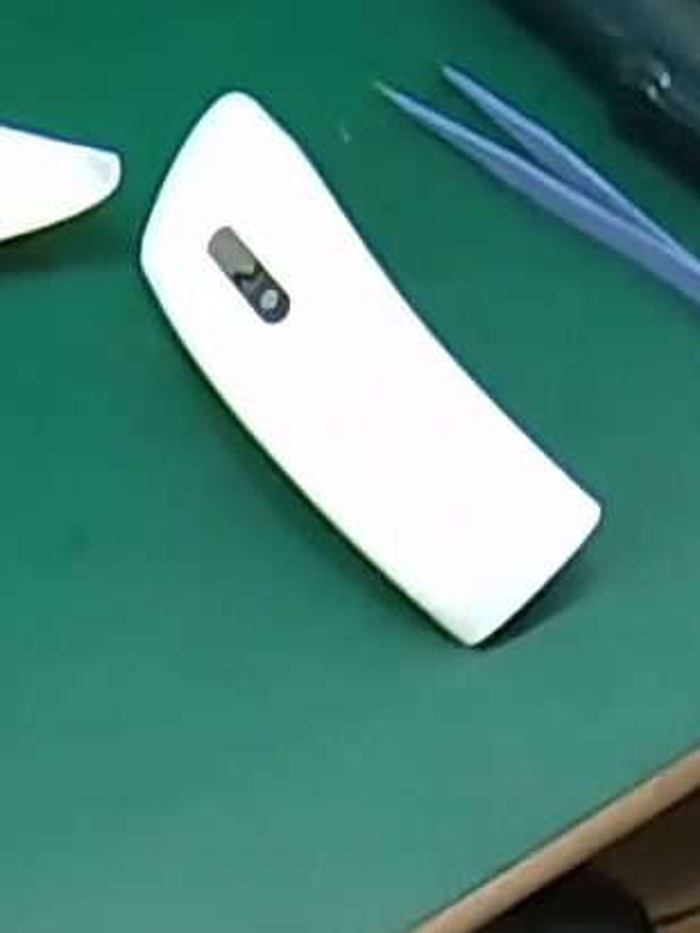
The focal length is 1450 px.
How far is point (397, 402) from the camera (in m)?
0.32
